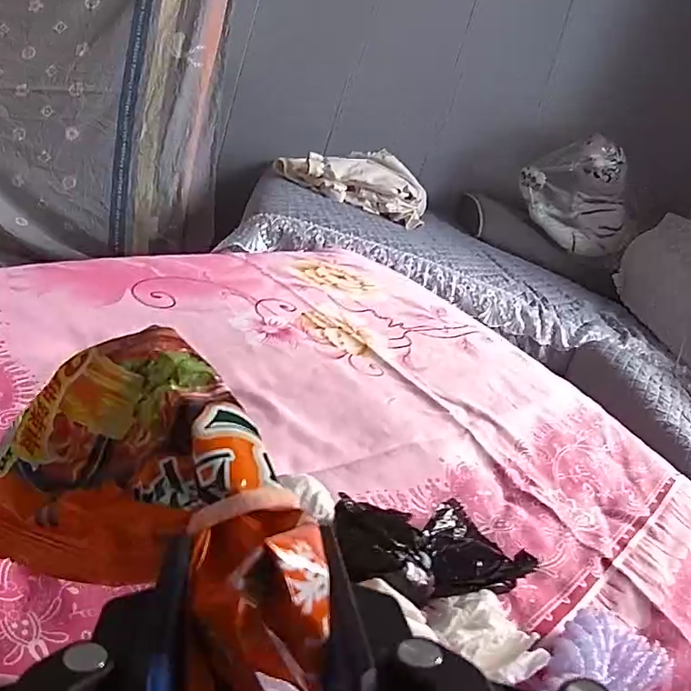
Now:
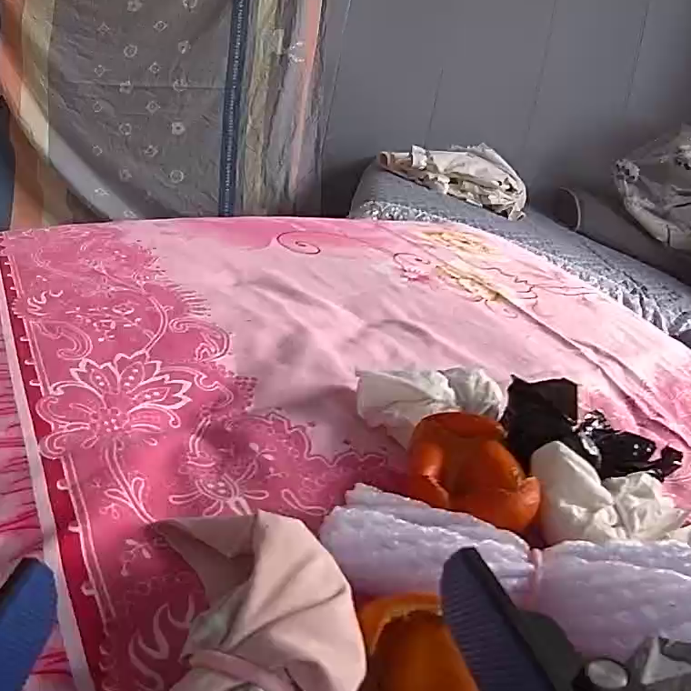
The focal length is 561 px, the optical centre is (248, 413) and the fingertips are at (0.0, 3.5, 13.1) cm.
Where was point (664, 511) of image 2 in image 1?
[502, 639]
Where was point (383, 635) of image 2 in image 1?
out of view
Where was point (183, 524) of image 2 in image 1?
out of view
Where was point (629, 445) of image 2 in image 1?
[472, 561]
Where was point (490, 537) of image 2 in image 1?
out of view
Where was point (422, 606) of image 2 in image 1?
out of view
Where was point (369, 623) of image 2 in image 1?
out of view
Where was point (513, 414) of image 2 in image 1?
[335, 539]
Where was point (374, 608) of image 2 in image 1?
out of view
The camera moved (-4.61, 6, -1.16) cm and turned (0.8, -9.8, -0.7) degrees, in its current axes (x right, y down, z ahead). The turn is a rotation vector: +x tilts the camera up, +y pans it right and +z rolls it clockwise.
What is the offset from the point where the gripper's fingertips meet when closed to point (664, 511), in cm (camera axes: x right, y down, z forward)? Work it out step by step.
In image 1: (502, 639)
Lens distortion: too large to triangulate
Estimated depth ≈ 20.5 cm
Right of the camera ≈ 19.3 cm
Down from the camera ≈ 4.5 cm
From the fingertips = (right, down, depth) - fingertips = (19.3, 4.5, 20.5) - (0.0, 3.5, 13.1) = (19.3, 1.0, 7.4) cm
Would the fingertips close on that exact spot? no
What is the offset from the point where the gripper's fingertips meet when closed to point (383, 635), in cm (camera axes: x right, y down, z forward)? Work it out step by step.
In image 1: out of view, so can't triangulate
Estimated depth ≈ 15.1 cm
Right of the camera ≈ 3.9 cm
Down from the camera ≈ 6.4 cm
From the fingertips = (right, down, depth) - fingertips = (3.9, 6.4, 15.1) - (0.0, 3.5, 13.1) = (3.9, 2.9, 2.0) cm
Would the fingertips close on that exact spot? no
